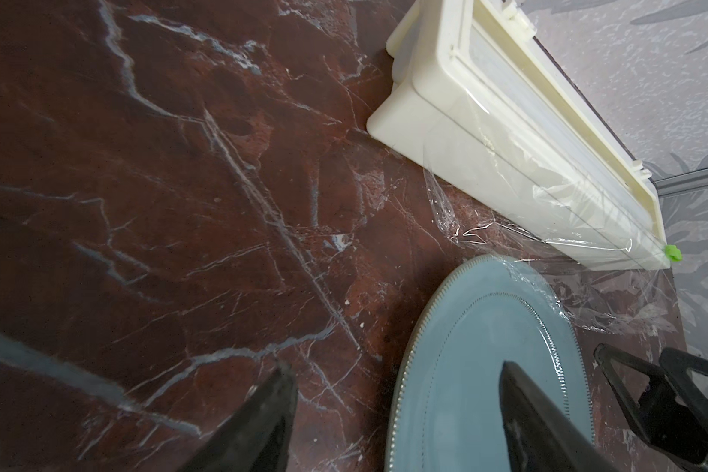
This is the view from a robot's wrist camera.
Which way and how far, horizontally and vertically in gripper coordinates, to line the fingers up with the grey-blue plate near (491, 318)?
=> Right 7 cm; down 8 cm.
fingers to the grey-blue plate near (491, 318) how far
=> 15 cm.
